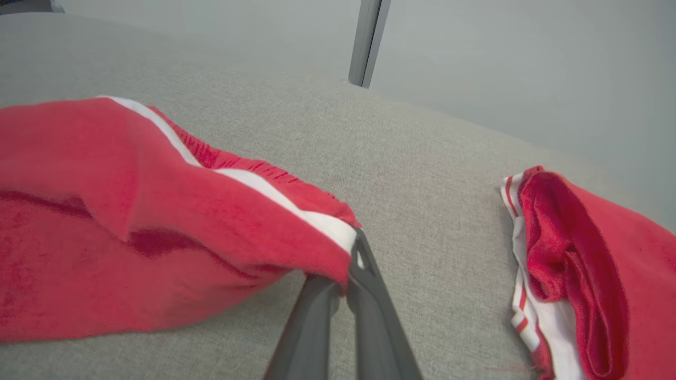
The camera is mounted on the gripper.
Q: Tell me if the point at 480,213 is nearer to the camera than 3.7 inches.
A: Nope.
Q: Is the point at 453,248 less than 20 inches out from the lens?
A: Yep.
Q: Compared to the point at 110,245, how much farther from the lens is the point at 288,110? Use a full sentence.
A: Along the optical axis, the point at 288,110 is offset behind the point at 110,245 by 5.3 inches.
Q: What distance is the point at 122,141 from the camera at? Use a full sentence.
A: The point at 122,141 is at a depth of 5.3 inches.
